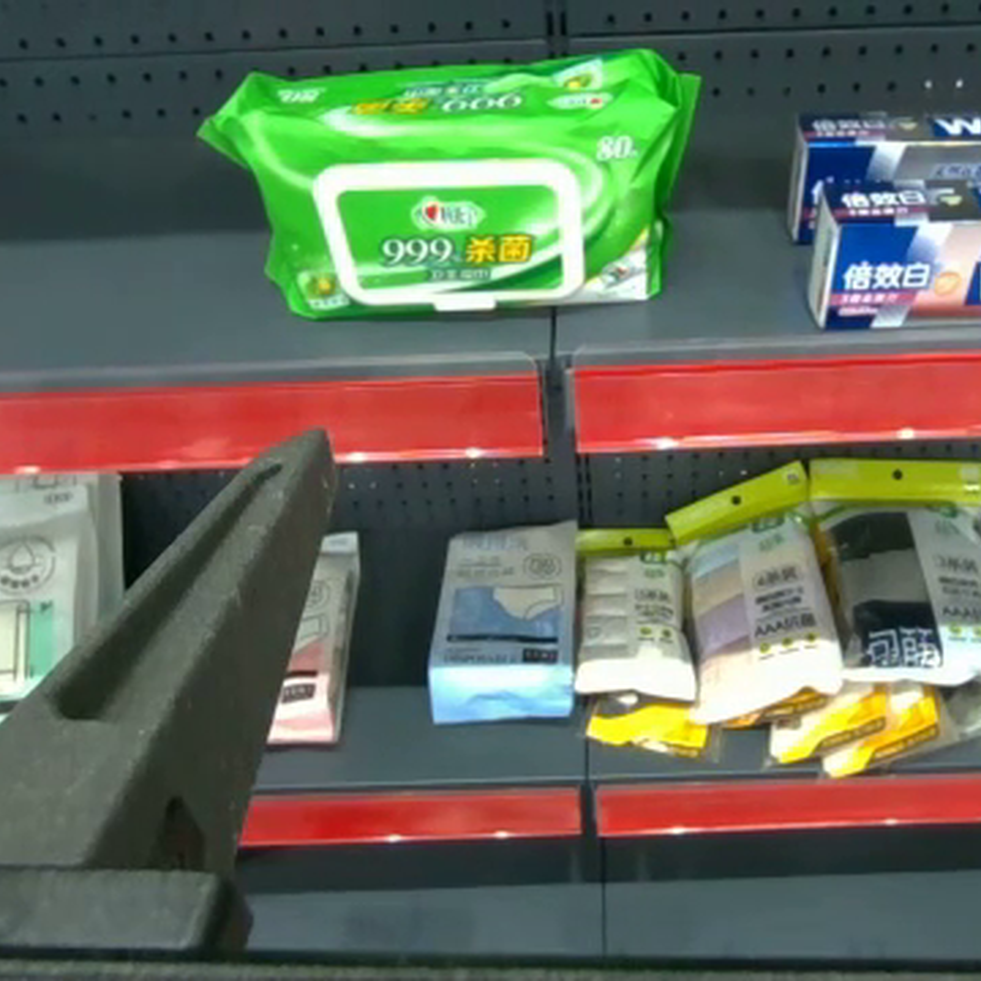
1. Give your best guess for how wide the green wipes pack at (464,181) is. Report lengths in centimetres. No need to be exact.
11 centimetres
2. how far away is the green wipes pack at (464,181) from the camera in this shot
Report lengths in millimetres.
387 millimetres
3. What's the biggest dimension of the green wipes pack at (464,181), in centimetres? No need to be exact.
18 centimetres
